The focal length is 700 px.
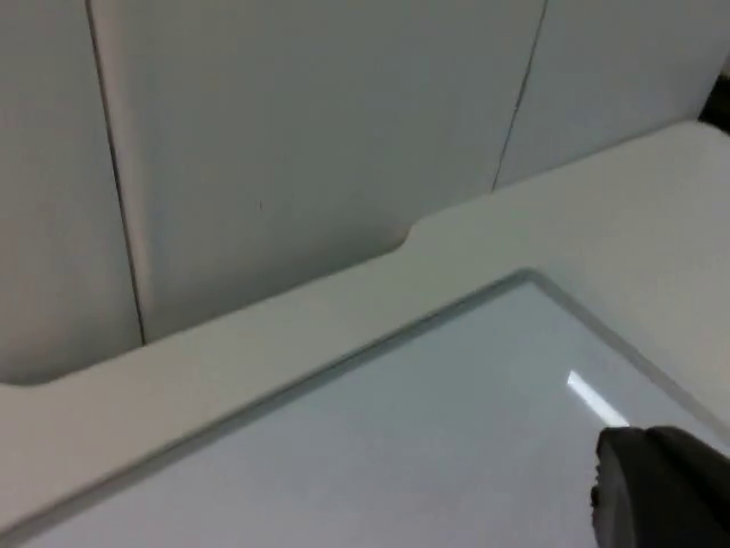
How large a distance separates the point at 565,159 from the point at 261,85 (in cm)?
43.6

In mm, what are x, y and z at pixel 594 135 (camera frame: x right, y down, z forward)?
(264, -177, 826)

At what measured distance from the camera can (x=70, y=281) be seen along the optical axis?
51.4 cm

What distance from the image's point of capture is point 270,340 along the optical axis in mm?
558

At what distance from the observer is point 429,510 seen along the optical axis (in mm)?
466

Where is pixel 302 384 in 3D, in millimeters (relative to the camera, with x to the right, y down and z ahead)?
(-51, 74, 527)

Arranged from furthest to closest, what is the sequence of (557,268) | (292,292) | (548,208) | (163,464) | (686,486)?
(548,208) → (557,268) → (292,292) → (163,464) → (686,486)

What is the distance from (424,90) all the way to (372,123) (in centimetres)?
5.6

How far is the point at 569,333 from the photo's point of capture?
0.596 metres

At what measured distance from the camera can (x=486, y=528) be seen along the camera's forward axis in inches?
18.17

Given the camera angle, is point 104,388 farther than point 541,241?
No

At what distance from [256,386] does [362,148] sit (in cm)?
22.4

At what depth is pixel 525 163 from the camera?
0.776 meters

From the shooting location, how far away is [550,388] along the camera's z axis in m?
0.550

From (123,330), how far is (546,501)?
35.4 centimetres

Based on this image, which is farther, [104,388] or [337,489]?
[104,388]

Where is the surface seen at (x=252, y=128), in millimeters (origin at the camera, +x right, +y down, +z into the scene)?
(-87, -117, 518)

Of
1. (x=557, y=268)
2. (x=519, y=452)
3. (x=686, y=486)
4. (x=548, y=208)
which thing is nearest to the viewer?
(x=686, y=486)

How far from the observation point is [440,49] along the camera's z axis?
584mm

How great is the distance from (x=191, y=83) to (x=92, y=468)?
0.853 ft

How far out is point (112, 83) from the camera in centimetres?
42.6

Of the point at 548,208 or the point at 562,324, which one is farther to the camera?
the point at 548,208

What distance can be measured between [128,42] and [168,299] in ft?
0.756
